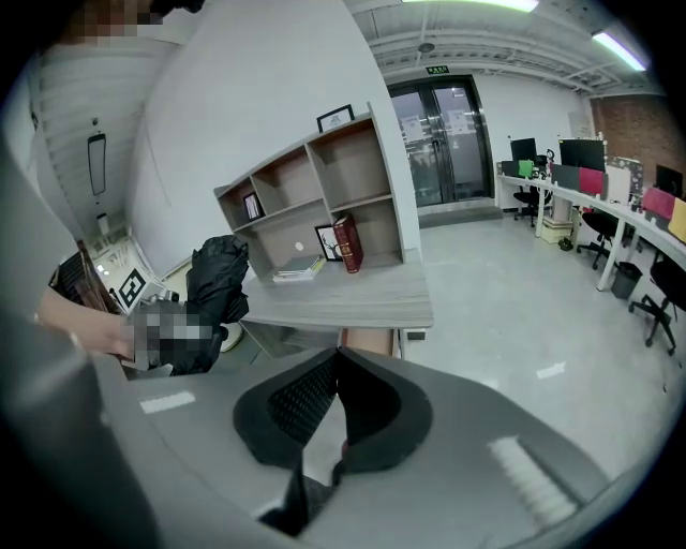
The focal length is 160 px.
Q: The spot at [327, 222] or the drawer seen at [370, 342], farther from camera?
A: the spot at [327, 222]
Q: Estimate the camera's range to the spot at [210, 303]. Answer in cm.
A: 20.9 cm
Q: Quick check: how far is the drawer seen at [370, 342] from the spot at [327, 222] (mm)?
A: 586 mm
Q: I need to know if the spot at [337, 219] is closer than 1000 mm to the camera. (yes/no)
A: yes
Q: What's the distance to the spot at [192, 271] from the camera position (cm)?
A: 21.6 cm
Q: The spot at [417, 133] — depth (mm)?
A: 2307 mm
